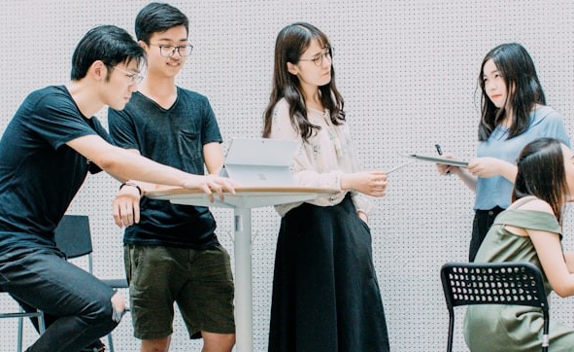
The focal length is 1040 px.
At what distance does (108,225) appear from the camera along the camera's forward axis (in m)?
4.67

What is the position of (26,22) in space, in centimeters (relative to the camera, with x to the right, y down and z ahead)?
(-117, -69, 480)

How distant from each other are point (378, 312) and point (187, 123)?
96 cm

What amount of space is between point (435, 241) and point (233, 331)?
3.59ft

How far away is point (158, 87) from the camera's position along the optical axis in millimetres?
3722

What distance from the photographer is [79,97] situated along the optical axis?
3422 mm

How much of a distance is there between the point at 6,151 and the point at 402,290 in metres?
1.82

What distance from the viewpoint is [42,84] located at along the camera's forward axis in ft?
15.7

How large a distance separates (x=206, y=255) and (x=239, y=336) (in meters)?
0.50

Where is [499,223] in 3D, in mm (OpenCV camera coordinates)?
(651, 144, 3148)

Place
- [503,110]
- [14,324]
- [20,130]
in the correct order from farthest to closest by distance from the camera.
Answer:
[14,324] > [503,110] > [20,130]

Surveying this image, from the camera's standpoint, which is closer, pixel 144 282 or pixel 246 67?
pixel 144 282

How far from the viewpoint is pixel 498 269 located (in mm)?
2818

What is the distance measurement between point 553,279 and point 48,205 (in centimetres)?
161

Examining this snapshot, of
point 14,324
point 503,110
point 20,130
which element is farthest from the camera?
point 14,324

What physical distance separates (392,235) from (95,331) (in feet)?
5.33

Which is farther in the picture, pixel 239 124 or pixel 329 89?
pixel 239 124

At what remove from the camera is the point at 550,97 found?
14.2 ft

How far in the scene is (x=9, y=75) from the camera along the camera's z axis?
189 inches

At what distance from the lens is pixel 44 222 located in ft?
11.1

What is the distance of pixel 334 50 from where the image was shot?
178 inches

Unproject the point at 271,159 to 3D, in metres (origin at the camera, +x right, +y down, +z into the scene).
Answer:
(-0.05, -0.05, 3.21)

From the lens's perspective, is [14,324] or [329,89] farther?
[14,324]
